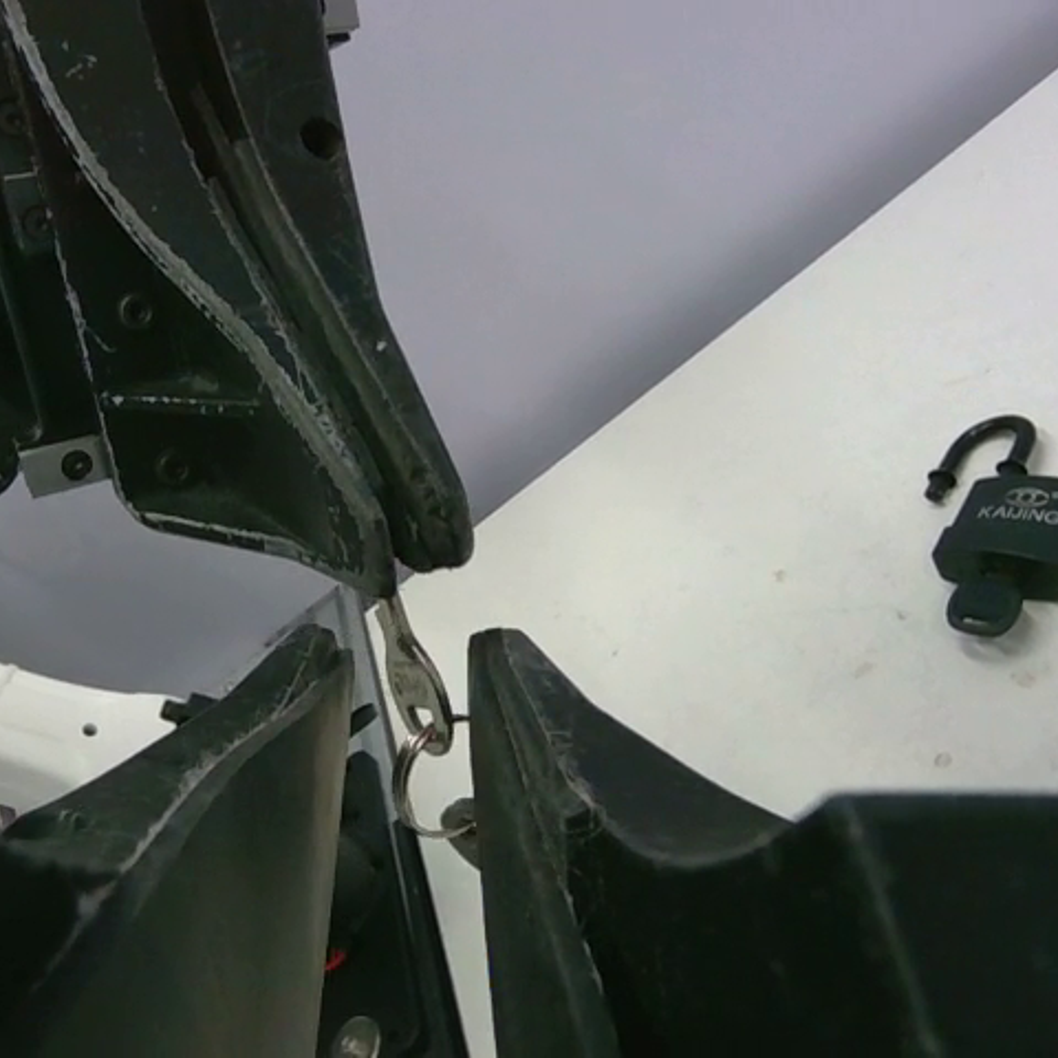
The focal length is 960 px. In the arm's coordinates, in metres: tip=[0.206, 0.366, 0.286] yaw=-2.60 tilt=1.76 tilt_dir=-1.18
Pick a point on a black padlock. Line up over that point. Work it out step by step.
Black padlock: at (1019, 545)
Where the gripper would land: (405, 644)
Gap right in the image ≈ 0.118 m
Gap up in the image ≈ 0.198 m
Image right, in the arm's axes = (cos(yaw), sin(yaw)) = (cos(-2.60), sin(-2.60)) = (-0.857, -0.516)
Image up, in the arm's axes = (-sin(yaw), cos(yaw)) = (0.516, -0.857)
Move = gap right * image right + gap up * image up = 0.118 * (-0.857, -0.516) + 0.198 * (0.516, -0.857) = (0.001, -0.231) m
New position = tip + move = (0.206, 0.366) + (0.001, -0.231) = (0.207, 0.135) m
Distance to move = sqrt(0.001^2 + (-0.231)^2) = 0.231 m
Lined up to begin with (within 0.02 m)? 0.231 >= 0.02, so no
